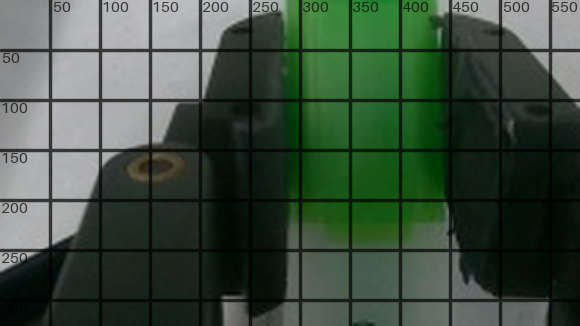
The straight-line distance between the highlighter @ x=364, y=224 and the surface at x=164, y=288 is 4.0 cm.
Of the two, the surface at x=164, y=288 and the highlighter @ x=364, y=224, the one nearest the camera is the surface at x=164, y=288.
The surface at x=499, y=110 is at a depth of 8.0 cm.
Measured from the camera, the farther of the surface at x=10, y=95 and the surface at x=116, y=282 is the surface at x=10, y=95.
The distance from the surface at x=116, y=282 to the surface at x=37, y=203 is 5.7 cm.
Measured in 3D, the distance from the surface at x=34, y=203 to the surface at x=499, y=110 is 7.7 cm.
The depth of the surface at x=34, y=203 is 11.3 cm.
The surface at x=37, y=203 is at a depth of 11.3 cm.
